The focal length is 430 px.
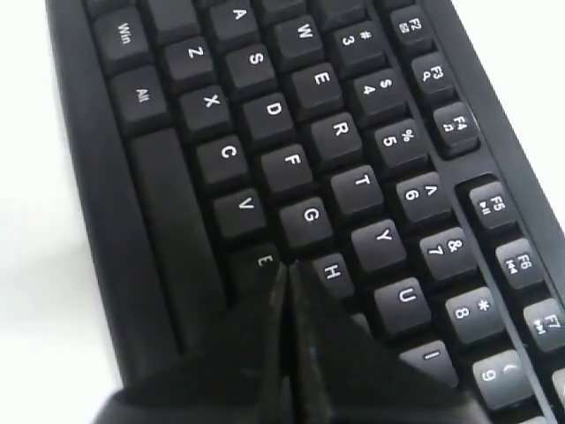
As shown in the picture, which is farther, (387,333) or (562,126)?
(562,126)

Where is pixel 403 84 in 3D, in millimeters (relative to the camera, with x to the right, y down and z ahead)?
(42, -37, 149)

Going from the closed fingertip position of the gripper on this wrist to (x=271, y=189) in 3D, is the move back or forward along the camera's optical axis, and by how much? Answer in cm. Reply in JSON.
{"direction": "forward", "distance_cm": 1.9}

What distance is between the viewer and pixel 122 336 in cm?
13.6

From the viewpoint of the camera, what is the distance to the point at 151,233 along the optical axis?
5.50 inches

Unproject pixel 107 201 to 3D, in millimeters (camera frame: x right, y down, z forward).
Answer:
(-57, 3, 143)

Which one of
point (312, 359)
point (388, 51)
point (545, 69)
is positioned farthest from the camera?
point (545, 69)

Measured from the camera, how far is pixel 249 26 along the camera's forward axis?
152 millimetres

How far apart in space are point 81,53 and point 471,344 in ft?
0.522

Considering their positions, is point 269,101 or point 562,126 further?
point 562,126

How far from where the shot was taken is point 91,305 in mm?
151

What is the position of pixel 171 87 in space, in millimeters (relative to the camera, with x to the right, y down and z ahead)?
(-38, -36, 149)

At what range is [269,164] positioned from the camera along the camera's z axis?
0.141 meters

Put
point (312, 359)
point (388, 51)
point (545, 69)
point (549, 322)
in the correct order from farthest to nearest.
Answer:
point (545, 69) > point (388, 51) > point (549, 322) > point (312, 359)

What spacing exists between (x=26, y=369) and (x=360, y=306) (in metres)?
0.113

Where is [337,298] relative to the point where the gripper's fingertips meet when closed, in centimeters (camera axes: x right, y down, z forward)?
(1.5, -0.2, 1.2)

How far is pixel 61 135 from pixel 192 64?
0.190 feet

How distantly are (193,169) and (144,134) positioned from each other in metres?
0.021

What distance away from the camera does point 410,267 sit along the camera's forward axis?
0.135 m

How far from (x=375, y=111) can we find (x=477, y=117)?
34mm

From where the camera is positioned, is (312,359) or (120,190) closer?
(312,359)

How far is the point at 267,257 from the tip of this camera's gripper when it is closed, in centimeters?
2.1

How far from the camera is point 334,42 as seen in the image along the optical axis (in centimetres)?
15.0

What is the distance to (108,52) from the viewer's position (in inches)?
5.96

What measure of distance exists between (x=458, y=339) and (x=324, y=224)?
51 mm

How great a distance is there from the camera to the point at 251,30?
15.2 centimetres

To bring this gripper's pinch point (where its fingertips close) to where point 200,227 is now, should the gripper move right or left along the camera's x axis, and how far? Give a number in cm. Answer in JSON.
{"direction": "left", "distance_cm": 2.7}
